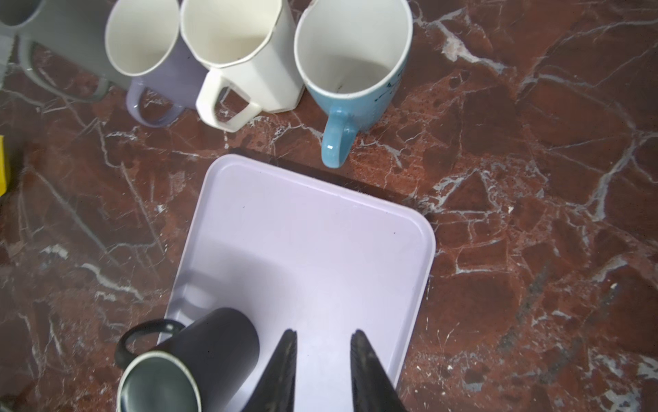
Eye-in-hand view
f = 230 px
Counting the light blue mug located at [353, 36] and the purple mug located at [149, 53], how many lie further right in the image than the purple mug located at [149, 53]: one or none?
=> one
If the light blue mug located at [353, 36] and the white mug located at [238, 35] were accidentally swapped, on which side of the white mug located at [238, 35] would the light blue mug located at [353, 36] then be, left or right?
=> left
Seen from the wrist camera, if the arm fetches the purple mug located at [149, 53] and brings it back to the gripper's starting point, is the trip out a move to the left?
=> yes
